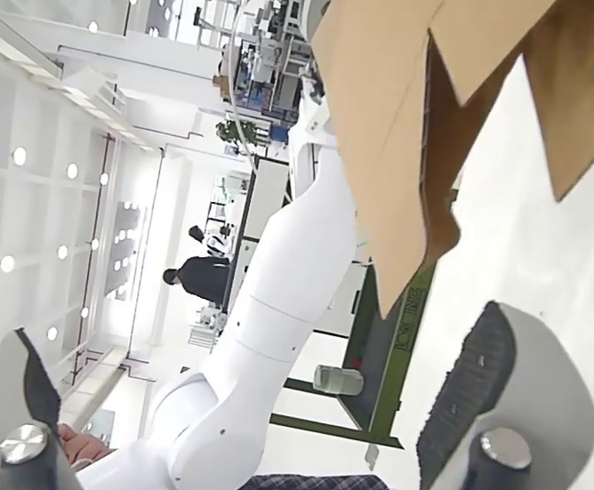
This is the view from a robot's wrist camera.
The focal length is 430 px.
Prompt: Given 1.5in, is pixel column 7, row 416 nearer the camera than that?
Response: nope

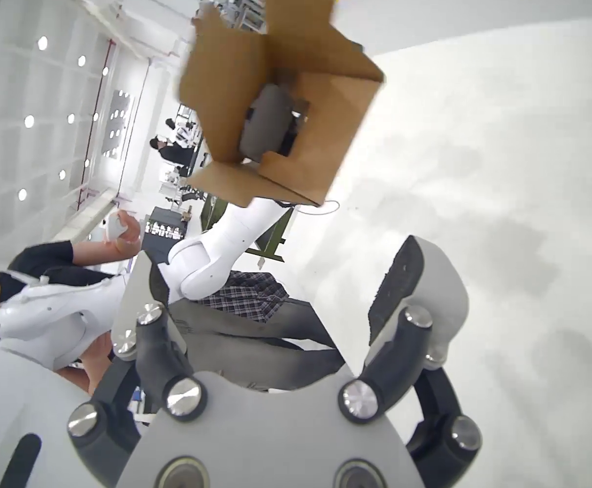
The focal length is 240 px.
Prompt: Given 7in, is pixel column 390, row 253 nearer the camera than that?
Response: nope

